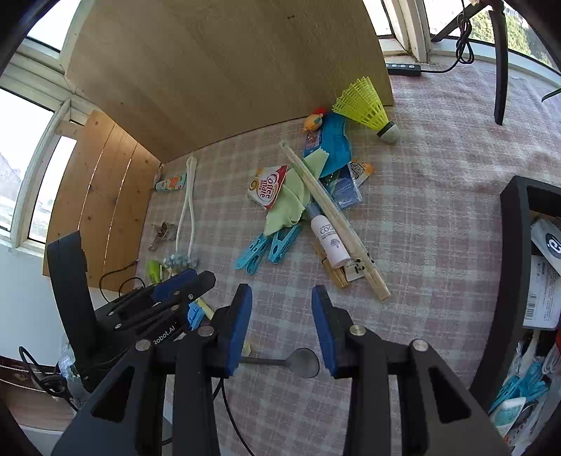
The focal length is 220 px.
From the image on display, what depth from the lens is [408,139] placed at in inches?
8.03

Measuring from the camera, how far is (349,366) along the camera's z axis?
0.208 ft

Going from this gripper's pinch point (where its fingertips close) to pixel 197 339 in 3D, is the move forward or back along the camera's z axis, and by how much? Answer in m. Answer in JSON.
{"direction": "back", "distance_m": 0.059}

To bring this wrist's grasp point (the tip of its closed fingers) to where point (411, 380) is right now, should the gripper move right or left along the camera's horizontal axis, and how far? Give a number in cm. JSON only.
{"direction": "right", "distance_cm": 4.5}

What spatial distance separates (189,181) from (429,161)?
39.7 centimetres

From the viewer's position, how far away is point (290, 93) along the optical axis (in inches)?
10.00

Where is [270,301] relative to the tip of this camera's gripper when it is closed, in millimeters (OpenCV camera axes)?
(-14, 44, 118)

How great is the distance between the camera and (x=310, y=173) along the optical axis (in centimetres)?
22.5

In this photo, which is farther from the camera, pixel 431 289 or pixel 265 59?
pixel 265 59

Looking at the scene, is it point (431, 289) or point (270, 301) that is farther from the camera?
point (270, 301)

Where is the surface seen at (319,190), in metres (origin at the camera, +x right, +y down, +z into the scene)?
(0.039, -0.044, 0.218)

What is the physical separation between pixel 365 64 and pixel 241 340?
28.7 centimetres

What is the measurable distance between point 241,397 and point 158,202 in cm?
45.0

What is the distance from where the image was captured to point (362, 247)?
195 millimetres

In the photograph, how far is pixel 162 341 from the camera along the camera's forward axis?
116 mm

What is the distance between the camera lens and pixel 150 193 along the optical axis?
1.624 ft

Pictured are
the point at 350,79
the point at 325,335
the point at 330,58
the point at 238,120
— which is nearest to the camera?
the point at 325,335

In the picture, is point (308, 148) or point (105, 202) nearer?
point (308, 148)

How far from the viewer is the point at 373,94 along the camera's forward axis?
18.8cm

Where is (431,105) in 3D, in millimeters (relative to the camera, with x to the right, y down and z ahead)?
(196, -168, 193)

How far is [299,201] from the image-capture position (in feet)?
0.762

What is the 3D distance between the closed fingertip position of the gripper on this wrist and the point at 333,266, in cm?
8.2

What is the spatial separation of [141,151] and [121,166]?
74 mm

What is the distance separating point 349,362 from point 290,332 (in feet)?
0.572

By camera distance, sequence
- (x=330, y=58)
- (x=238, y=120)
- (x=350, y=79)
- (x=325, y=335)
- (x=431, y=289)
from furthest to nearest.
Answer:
(x=238, y=120), (x=350, y=79), (x=330, y=58), (x=431, y=289), (x=325, y=335)

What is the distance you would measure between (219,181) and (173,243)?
0.154 m

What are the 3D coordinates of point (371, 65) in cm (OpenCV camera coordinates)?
(10.6, -19.7, 18.0)
